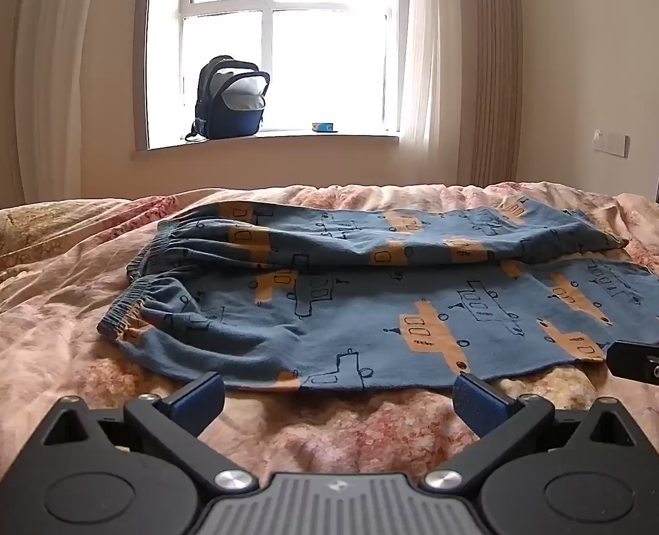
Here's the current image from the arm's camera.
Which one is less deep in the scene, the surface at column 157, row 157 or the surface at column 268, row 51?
surface at column 157, row 157
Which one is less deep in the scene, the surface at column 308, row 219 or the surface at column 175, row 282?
surface at column 175, row 282
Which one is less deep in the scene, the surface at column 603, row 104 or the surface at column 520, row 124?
surface at column 603, row 104
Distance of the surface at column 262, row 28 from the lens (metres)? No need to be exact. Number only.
1.8
